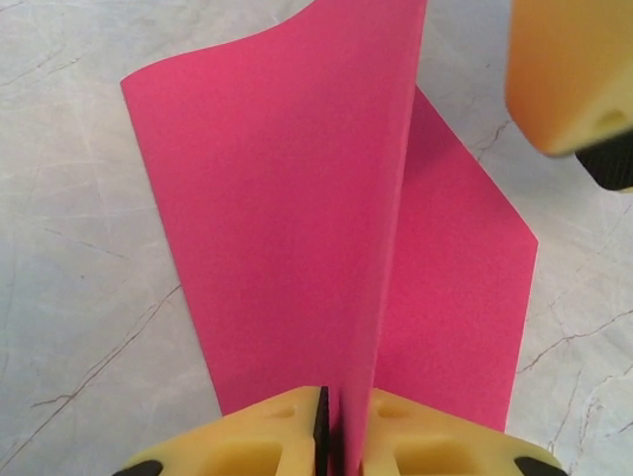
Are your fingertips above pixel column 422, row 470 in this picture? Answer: yes
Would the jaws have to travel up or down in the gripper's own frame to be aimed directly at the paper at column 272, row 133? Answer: up
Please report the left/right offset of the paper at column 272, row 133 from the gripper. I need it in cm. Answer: 1.9 left
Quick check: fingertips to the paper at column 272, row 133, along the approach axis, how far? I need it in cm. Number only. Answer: 7.4
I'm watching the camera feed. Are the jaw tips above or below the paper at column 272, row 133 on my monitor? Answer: below
